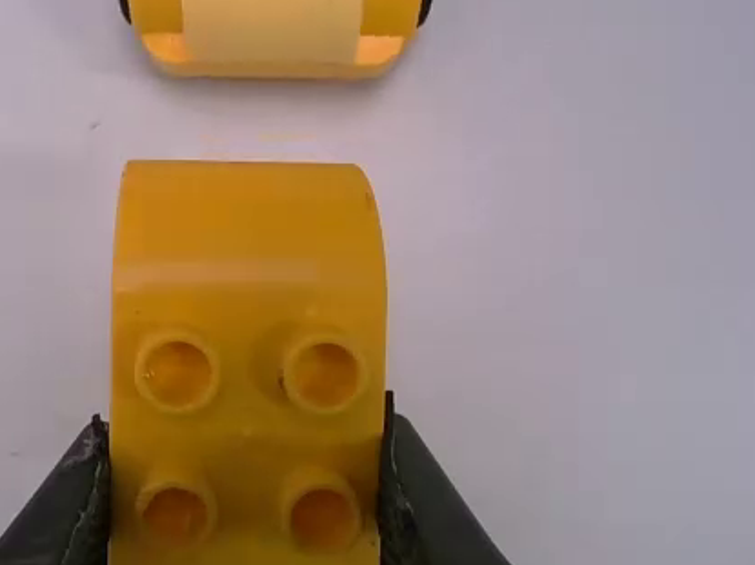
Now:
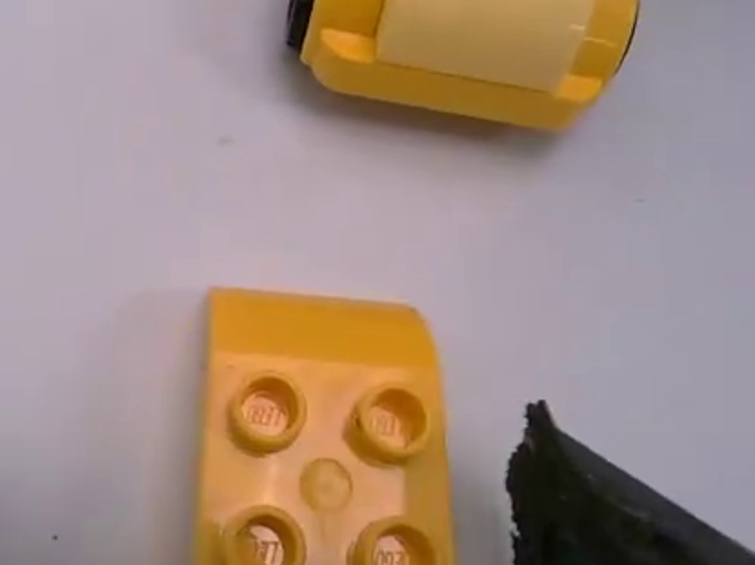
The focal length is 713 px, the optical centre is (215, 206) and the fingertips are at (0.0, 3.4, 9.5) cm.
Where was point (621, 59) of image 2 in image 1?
[424, 3]
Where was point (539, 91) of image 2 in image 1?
[339, 63]
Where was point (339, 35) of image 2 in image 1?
[154, 37]
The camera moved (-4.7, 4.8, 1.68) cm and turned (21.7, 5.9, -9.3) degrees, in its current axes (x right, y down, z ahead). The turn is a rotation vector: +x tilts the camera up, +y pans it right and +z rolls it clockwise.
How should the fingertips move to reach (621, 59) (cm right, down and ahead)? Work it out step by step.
Match in image 1: (424, 3)
Lens distortion: small
With the camera's turn undone = (424, 3) rotated by (-21.7, -5.9, 9.3) degrees = (349, 308)
Parallax in x = 349 - 621 = -272 px
Pixels from centre = 349 - 215 = 134 px
Depth = (focal length * move right - pixels from centre * move ahead) / parallax = (713 * (-4.7) - 134 * 1.68) / (-272) = (-3351.1 - 225.12) / (-272) = -3576.22 / (-272) = 13.1 cm
Right of the camera = (x - centre x) * depth / focal length = (621 - 215) * 13.1 / 713 = 7.5 cm
Down from the camera = (y - centre y) * depth / focal length = (59 - 206) * 13.1 / 713 = -2.7 cm
Offset = (right, down, depth) - fingertips = (7.5, -2.7, 13.1) - (0.0, 3.4, 9.5) = (7.5, -6.1, 3.6) cm
Between the fingers? no
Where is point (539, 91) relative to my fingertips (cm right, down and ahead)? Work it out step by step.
Match in image 1: (339, 63)
Lens distortion: small
With the camera's turn undone = (339, 63) rotated by (-21.7, -5.9, 9.3) degrees = (263, 351)
Parallax in x = 263 - 539 = -276 px
Pixels from centre = 263 - 215 = 48 px
Depth = (focal length * move right - pixels from centre * move ahead) / parallax = (713 * (-4.7) - 48 * 1.68) / (-276) = (-3351.1 - 80.64) / (-276) = -3431.74 / (-276) = 12.4 cm
Right of the camera = (x - centre x) * depth / focal length = (539 - 215) * 12.4 / 713 = 5.6 cm
Down from the camera = (y - centre y) * depth / focal length = (91 - 206) * 12.4 / 713 = -2.0 cm
Offset = (right, down, depth) - fingertips = (5.6, -2.0, 12.4) - (0.0, 3.4, 9.5) = (5.6, -5.4, 2.9) cm
Between the fingers? no
